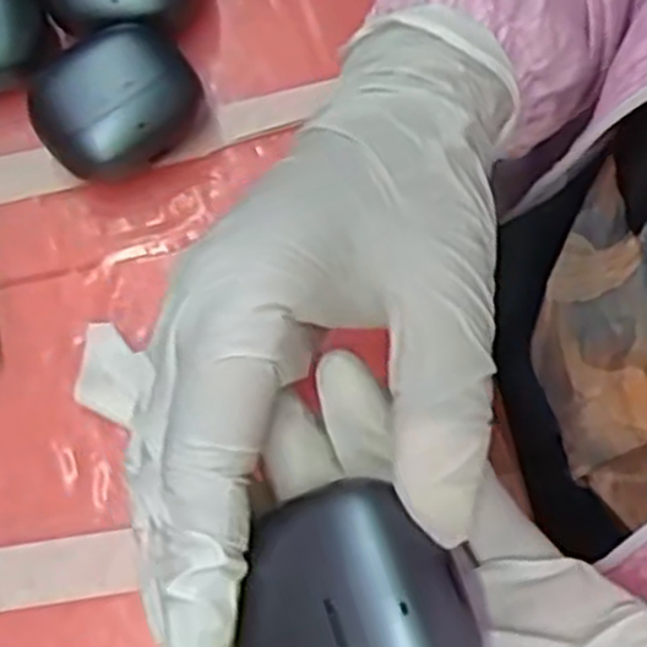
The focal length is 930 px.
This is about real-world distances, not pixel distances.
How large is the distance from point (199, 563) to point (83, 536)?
132 mm

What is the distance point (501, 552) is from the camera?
214 millimetres

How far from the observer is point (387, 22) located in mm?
244

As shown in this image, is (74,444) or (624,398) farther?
(74,444)

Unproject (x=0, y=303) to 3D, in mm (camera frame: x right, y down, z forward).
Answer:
(-111, -7, 333)

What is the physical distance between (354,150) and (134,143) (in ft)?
0.445

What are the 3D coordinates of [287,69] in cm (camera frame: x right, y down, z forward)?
(-1.4, -9.7, 35.5)

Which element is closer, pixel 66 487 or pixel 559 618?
pixel 559 618

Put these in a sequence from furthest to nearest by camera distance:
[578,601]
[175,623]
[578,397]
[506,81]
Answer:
[578,397]
[506,81]
[578,601]
[175,623]

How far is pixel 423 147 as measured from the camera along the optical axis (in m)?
0.214

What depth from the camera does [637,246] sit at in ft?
0.855

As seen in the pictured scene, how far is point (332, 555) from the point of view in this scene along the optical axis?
192mm

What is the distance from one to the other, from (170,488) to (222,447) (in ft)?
0.042

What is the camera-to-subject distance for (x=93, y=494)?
12.17 inches

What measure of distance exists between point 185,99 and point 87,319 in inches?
3.30

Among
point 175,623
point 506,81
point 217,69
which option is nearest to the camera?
point 175,623

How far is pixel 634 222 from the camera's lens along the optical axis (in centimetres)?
26.0

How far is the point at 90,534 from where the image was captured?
30.6 centimetres

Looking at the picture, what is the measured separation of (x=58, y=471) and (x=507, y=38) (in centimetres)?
19.5

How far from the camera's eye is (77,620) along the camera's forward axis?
298 mm

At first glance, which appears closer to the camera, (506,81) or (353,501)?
(353,501)

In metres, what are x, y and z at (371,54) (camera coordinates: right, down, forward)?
(0.013, -0.070, 0.240)

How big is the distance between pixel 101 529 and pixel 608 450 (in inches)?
6.32
